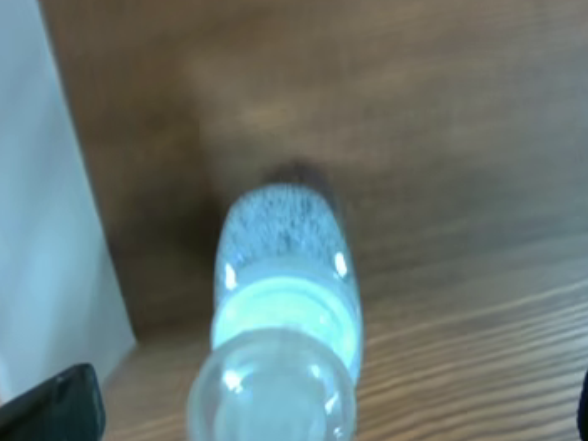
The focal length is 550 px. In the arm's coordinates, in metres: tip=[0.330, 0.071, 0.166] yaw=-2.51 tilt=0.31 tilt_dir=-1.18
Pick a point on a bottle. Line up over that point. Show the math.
Bottle: pixel (272, 396)
Spot straight below the gripper: (329, 219)
Offset right in the picture ≈ -0.018 m
Offset up in the picture ≈ -0.018 m
Picture right, in the arm's axes = (cos(yaw), sin(yaw)) = (cos(-2.51), sin(-2.51)) = (-0.807, -0.590)
Picture up, in the arm's axes = (-sin(yaw), cos(yaw)) = (0.590, -0.807)
Move = offset right · picture right + offset up · picture up = -0.018 · (-0.807, -0.590) + (-0.018) · (0.590, -0.807) = (0.004, 0.025) m
New position = tip + move = (0.330, 0.071) + (0.004, 0.025) = (0.334, 0.096) m
Length of the move = √(0.004² + 0.025²) = 0.025 m
Already lined up (within 0.02 m)? 0.025 ≥ 0.02, so no
